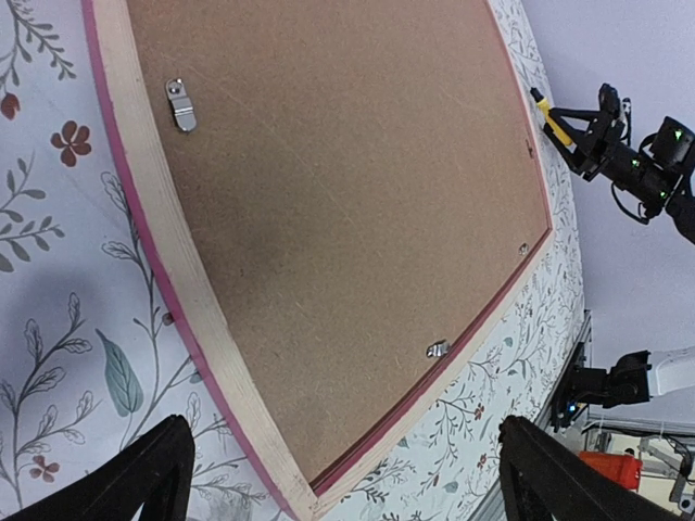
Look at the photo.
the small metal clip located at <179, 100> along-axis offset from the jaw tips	8 cm
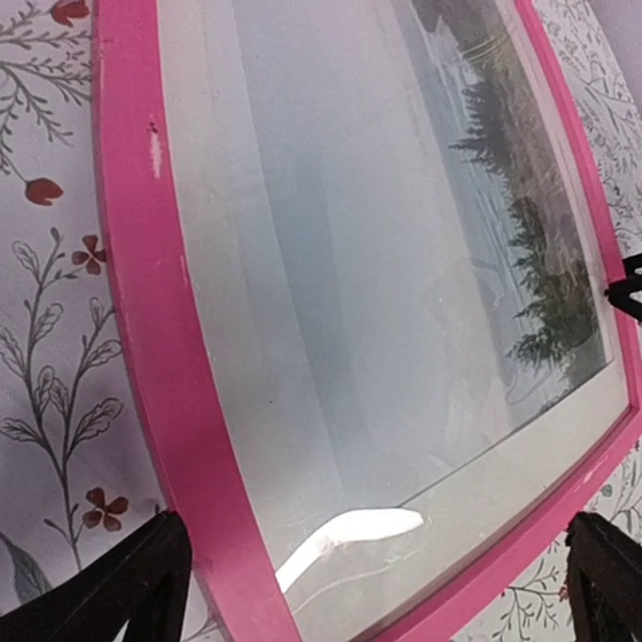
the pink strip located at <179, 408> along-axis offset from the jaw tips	3 cm
